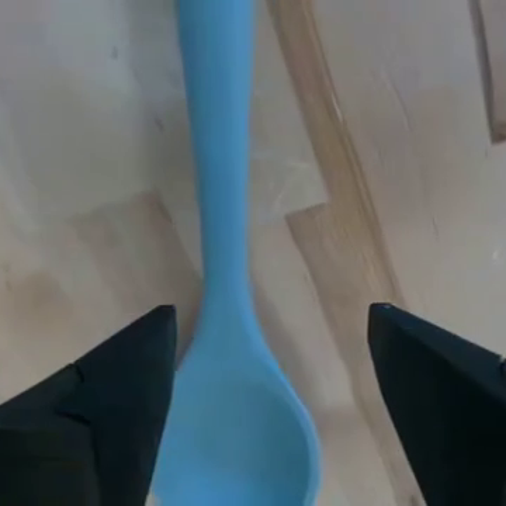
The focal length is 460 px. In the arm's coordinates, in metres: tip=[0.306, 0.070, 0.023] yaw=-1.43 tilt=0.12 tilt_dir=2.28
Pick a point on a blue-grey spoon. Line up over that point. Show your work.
Blue-grey spoon: at (219, 281)
Where the gripper would land: (285, 273)
Gap right in the picture ≈ -0.019 m
Gap up in the picture ≈ 0.002 m
Picture right, in the arm's axes = (cos(yaw), sin(yaw)) = (cos(-1.43), sin(-1.43)) = (0.140, -0.990)
Picture up, in the arm's axes = (-sin(yaw), cos(yaw)) = (0.990, 0.140)
Move = gap right * picture right + gap up * picture up = -0.019 * (0.140, -0.990) + 0.002 * (0.990, 0.140) = (-0.001, 0.019) m
Goal = tip + move = (0.306, 0.070) + (-0.001, 0.019) = (0.305, 0.089) m
Length of the move = sqrt((-0.001)^2 + 0.019^2) = 0.019 m
Lined up already (within 0.02 m)? 0.019 < 0.02, so yes
